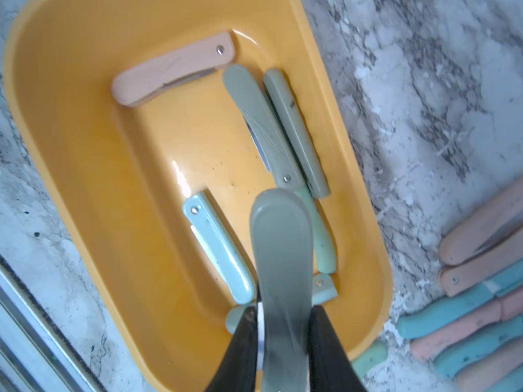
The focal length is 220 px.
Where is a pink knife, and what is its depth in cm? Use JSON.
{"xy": [172, 67], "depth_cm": 16.9}
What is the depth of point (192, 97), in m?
0.18
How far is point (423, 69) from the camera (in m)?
0.18
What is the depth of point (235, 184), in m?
0.19
